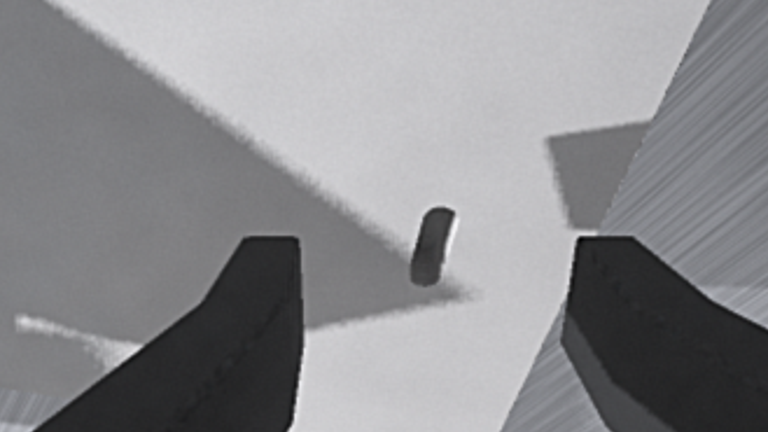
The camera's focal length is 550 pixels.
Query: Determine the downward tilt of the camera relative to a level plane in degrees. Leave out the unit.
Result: 54
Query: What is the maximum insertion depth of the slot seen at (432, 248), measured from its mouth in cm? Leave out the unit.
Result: 1.3
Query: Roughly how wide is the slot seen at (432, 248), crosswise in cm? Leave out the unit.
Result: 0.7
